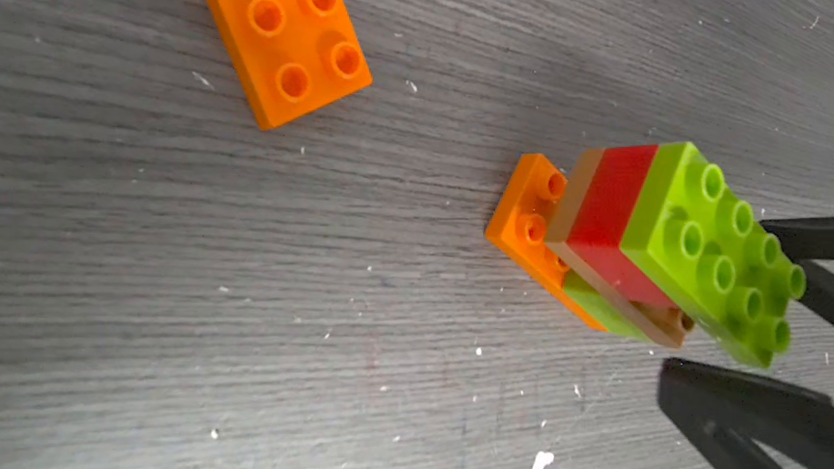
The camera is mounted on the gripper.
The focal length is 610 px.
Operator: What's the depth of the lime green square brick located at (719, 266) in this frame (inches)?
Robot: 6.3in
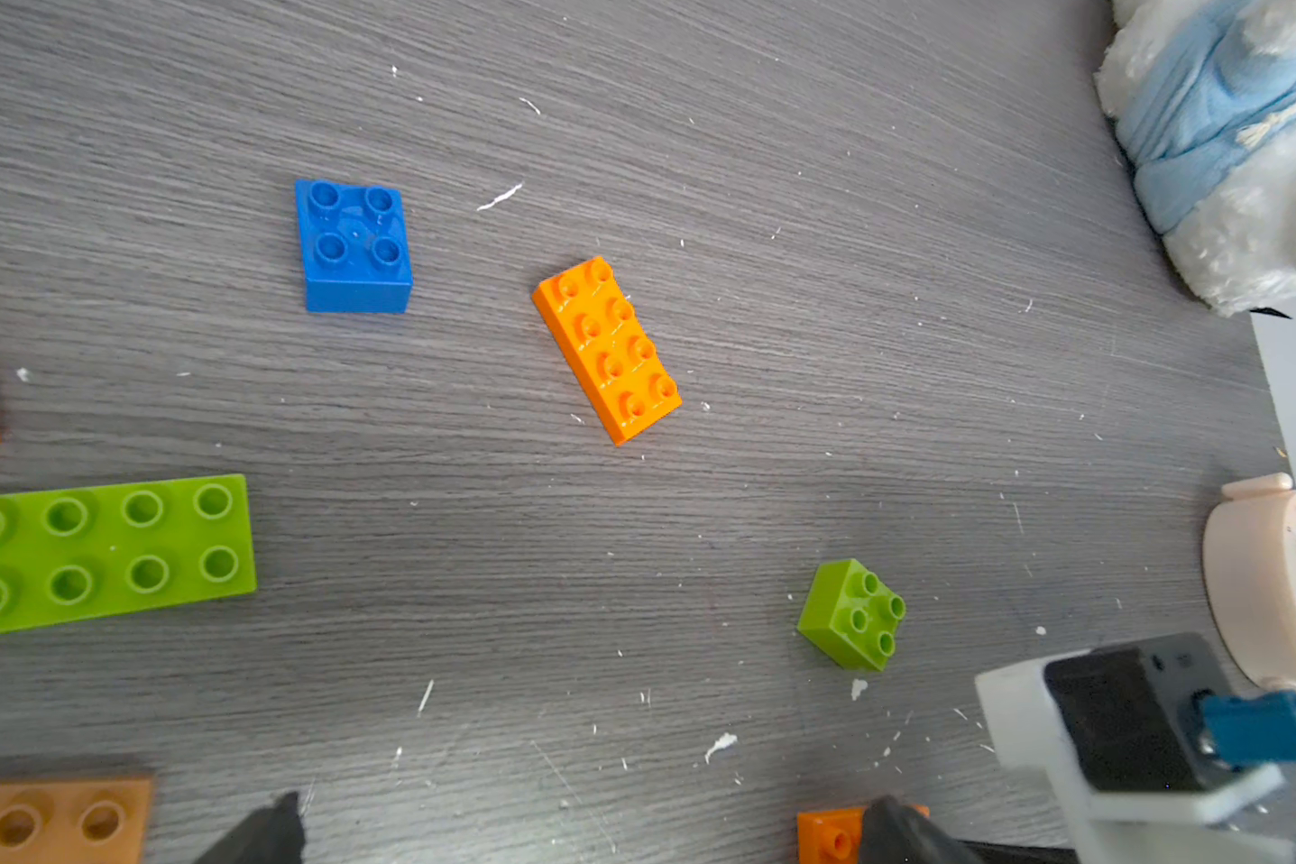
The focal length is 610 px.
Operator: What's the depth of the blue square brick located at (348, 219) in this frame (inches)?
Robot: 7.4in
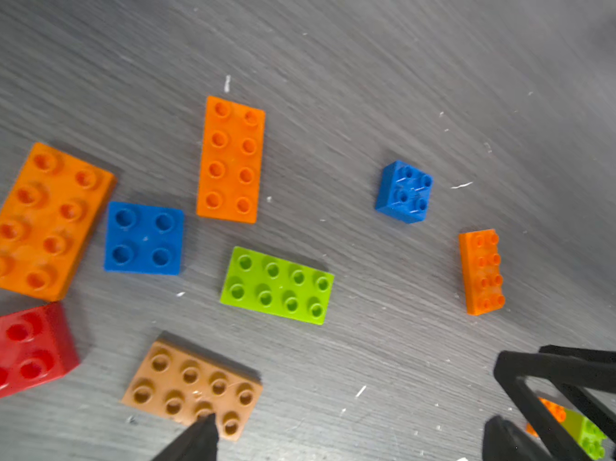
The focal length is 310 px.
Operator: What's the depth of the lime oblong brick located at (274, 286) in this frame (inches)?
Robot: 7.3in
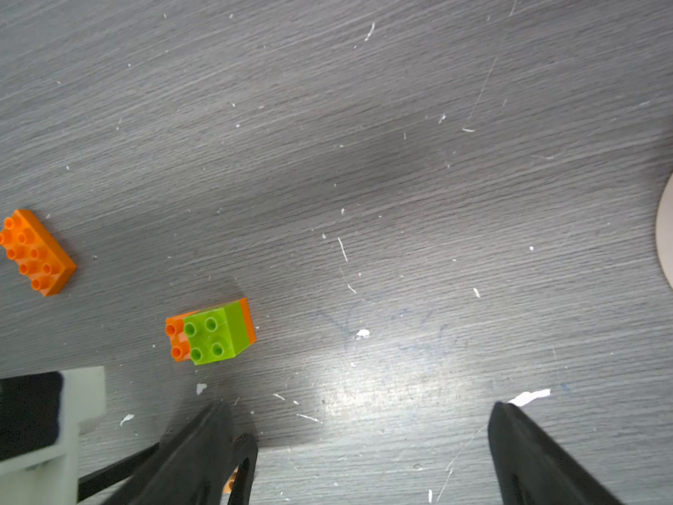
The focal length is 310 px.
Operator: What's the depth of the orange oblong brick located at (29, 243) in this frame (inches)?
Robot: 10.0in
